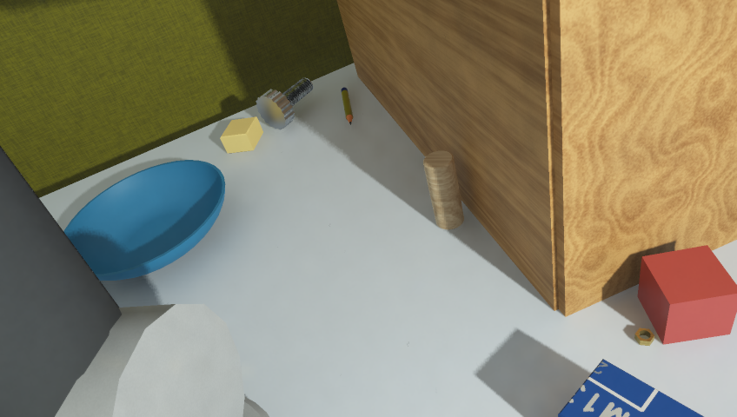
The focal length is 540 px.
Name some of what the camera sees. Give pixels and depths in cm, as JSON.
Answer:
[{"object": "bowl", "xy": [148, 219], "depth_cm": 58.3}, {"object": "cylinder", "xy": [444, 189], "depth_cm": 43.4}, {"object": "cube", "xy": [687, 294], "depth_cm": 31.5}, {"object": "bolt", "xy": [282, 104], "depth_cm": 64.6}]

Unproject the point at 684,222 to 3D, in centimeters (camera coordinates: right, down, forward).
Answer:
(20.7, 0.9, 35.3)

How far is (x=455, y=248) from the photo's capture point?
44.4 cm

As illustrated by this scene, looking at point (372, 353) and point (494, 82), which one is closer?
point (494, 82)

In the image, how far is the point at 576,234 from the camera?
0.324 meters

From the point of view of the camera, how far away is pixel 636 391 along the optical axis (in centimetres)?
28.2

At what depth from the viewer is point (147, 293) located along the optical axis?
496 mm

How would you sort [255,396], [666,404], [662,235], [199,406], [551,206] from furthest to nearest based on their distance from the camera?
[255,396]
[662,235]
[551,206]
[666,404]
[199,406]

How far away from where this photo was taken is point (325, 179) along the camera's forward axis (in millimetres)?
567

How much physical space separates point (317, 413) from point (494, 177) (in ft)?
0.668

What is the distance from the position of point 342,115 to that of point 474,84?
329mm

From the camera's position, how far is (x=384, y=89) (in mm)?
611

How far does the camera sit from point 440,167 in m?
0.421

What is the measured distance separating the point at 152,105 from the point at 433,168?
0.575m

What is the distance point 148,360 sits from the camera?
21.6cm

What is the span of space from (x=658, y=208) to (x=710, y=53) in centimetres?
9.9

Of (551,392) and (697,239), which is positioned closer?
(551,392)

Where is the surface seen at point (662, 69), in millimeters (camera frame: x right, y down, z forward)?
(150, -71, 274)
